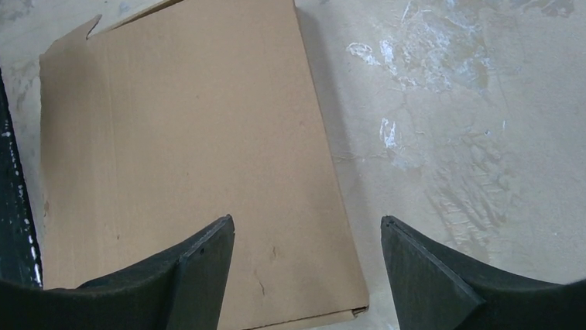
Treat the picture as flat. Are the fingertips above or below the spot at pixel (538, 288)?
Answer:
above
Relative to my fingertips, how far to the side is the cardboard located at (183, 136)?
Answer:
left: 9.2 cm
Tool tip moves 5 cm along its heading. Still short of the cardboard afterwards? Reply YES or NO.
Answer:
YES
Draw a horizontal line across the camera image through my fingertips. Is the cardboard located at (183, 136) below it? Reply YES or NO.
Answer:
NO
